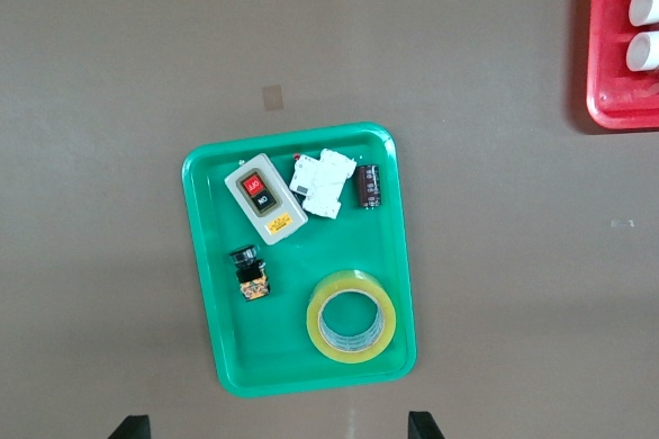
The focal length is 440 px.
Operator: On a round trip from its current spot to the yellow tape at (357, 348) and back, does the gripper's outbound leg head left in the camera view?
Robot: no
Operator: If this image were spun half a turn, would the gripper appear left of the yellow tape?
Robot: no
